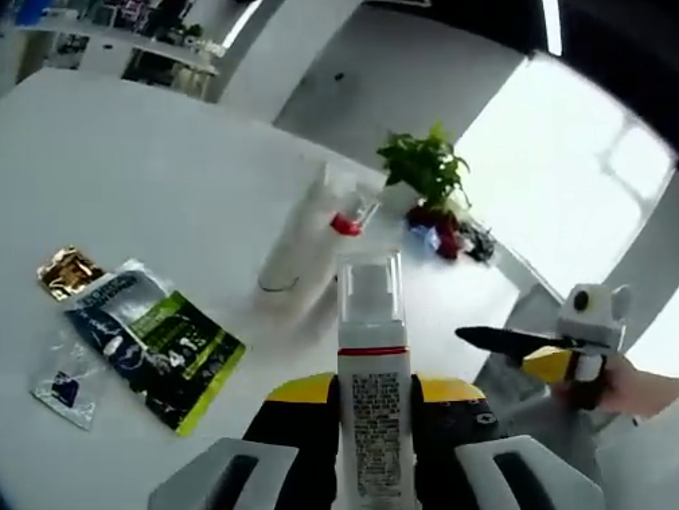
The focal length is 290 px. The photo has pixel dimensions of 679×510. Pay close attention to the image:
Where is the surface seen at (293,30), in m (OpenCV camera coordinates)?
(-0.487, -2.089, 2.030)

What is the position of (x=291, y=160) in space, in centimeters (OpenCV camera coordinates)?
(-15.7, -29.7, 86.2)

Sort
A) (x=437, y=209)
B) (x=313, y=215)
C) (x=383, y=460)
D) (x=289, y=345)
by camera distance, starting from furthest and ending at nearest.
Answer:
(x=437, y=209) > (x=289, y=345) > (x=313, y=215) > (x=383, y=460)

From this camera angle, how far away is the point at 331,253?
314 millimetres

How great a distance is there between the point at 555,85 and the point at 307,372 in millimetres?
2841

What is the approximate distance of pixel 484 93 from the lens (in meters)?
2.03

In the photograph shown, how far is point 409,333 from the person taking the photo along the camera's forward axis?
0.46 m

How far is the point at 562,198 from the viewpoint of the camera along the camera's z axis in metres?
1.70

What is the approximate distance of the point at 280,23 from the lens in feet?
6.25

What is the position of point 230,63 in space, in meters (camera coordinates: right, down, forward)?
(-1.085, -1.796, 2.119)

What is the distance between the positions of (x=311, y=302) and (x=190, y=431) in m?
0.22

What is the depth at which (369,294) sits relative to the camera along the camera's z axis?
0.11 metres

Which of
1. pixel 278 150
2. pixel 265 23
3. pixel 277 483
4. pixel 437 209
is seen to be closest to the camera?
pixel 277 483

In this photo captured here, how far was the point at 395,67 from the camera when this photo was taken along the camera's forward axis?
2495mm

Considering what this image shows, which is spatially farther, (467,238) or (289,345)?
(467,238)

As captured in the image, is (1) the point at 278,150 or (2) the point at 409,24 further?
(2) the point at 409,24

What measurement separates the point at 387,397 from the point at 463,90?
9.234 ft

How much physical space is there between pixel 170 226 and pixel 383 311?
327 millimetres

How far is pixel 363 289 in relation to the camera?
111 millimetres

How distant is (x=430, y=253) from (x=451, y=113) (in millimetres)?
2038

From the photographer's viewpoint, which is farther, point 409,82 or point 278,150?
point 409,82

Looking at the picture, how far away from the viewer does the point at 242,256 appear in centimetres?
37.2

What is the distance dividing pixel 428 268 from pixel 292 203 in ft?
1.41
